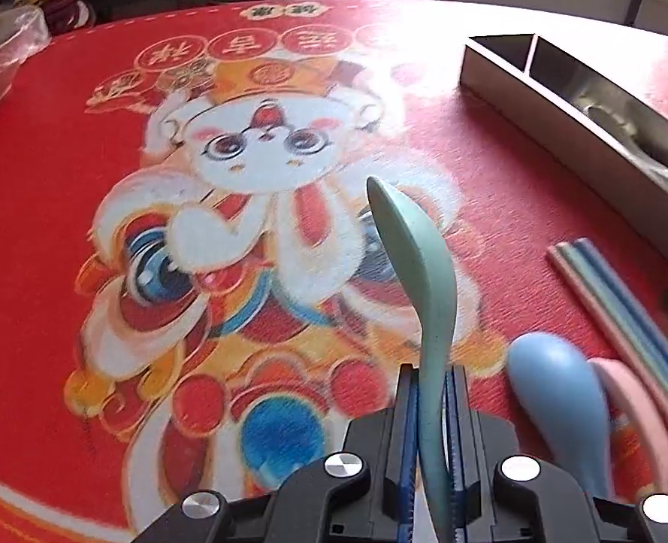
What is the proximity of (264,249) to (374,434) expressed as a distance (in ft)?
0.496

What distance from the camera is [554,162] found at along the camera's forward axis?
0.922ft

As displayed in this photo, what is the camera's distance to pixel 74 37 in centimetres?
46.6

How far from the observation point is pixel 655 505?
0.057 meters

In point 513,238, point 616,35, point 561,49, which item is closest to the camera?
point 513,238

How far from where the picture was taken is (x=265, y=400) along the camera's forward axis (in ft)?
0.591

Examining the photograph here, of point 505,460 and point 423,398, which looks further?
point 423,398

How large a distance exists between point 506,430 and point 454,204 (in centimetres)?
18.1

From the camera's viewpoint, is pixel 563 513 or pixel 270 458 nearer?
pixel 563 513

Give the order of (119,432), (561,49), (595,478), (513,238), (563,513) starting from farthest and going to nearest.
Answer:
(561,49) > (513,238) > (119,432) > (595,478) > (563,513)

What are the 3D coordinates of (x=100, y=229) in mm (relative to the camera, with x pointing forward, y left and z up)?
(245, 138, 23)

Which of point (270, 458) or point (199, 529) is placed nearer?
point (199, 529)

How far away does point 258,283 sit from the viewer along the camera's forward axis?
0.716 feet

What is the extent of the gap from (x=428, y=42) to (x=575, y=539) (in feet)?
1.467

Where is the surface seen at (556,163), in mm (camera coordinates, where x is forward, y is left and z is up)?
(281, -148, 74)

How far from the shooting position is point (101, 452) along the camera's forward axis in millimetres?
164

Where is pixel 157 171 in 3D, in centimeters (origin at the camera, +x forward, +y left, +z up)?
(27.6, 11.5, 6.1)

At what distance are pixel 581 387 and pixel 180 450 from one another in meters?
0.158

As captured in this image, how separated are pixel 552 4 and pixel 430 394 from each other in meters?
1.474

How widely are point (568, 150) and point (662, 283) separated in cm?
10.9

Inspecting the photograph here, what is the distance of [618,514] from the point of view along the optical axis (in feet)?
0.213

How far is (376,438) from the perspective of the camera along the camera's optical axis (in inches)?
3.69

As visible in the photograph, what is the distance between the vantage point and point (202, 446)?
0.549 feet
